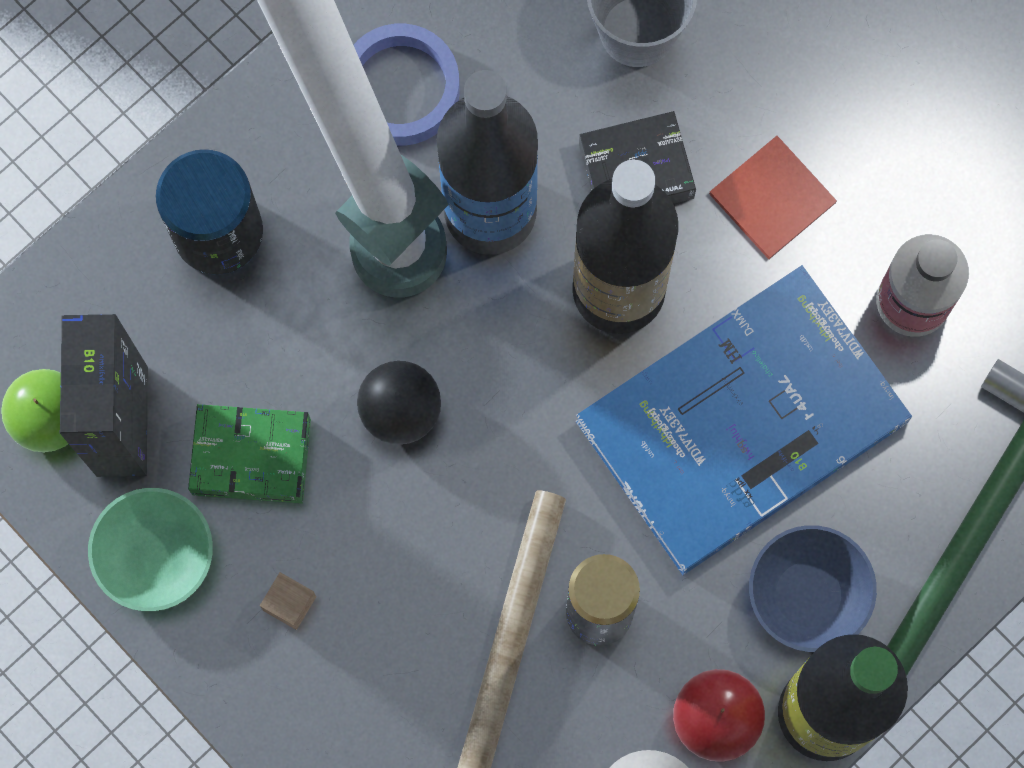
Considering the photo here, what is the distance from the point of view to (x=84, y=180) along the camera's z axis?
2.964 meters

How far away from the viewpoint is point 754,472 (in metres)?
2.107

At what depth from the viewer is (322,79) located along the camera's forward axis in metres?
1.794

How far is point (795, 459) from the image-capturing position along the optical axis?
2.109 m

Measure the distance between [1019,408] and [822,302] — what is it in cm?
17.8

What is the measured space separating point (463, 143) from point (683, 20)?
286 millimetres

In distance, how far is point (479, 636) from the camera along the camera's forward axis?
2.105m

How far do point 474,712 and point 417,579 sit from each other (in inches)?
4.65

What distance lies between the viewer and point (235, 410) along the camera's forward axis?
2116mm

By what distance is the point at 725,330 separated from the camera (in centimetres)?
213.2

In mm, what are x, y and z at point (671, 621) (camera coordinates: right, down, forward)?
(126, 188, 2107)

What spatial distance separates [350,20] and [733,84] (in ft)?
1.059

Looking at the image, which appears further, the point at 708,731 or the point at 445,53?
the point at 445,53

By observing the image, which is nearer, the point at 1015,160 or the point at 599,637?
the point at 599,637

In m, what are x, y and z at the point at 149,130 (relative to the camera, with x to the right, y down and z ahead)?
(-0.405, -0.283, 2.976)

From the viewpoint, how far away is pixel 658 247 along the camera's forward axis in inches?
77.32
